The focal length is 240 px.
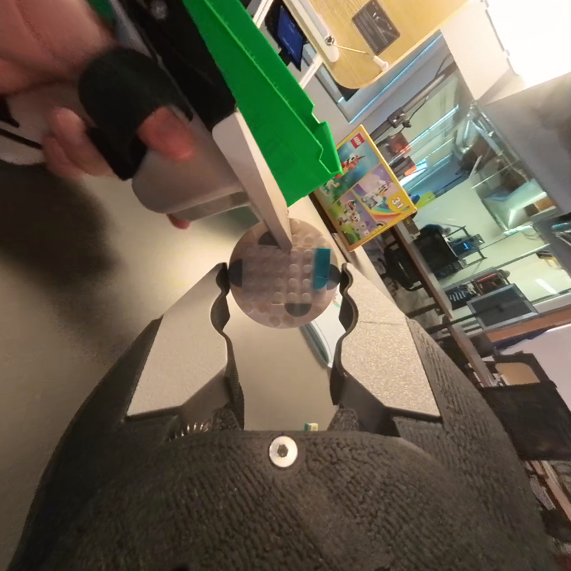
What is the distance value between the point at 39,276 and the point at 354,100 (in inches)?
208.53

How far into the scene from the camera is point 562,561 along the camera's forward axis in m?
3.192

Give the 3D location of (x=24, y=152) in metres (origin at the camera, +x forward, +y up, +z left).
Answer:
(0.118, 0.066, 0.129)

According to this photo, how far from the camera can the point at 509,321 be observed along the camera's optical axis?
1602 mm

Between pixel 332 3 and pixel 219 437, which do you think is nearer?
pixel 219 437

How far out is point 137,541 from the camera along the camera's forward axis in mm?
39

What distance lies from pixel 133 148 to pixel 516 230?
670.1 cm

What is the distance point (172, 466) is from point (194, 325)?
1.84 inches

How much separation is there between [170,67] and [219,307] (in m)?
0.094

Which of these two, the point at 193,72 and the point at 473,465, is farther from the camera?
the point at 193,72

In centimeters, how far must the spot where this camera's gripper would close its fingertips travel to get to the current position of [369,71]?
40.4

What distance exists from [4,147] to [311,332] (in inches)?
9.48

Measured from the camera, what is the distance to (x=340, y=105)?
4038 mm

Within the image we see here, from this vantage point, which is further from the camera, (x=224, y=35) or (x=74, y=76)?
(x=224, y=35)

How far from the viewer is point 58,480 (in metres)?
0.049

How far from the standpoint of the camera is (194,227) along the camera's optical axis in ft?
0.668

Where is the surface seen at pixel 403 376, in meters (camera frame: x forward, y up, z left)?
(0.070, -0.027, -0.034)

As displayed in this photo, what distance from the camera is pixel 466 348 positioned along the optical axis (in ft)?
6.285

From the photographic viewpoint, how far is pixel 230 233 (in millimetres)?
237

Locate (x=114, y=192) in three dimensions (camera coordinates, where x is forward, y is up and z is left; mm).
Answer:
(163, 63, 116)

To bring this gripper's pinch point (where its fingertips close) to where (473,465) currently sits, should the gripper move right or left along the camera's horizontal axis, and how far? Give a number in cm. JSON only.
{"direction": "right", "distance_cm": 4.1}

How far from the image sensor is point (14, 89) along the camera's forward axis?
0.331ft

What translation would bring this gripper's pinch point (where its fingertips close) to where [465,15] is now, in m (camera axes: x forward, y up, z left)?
(0.337, 0.539, -0.369)

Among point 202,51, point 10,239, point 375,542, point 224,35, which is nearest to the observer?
point 375,542

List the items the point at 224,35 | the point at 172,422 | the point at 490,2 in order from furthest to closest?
the point at 490,2
the point at 224,35
the point at 172,422

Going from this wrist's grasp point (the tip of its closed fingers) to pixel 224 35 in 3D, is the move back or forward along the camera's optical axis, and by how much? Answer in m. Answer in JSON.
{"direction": "forward", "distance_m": 0.034}

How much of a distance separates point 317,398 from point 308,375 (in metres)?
0.020
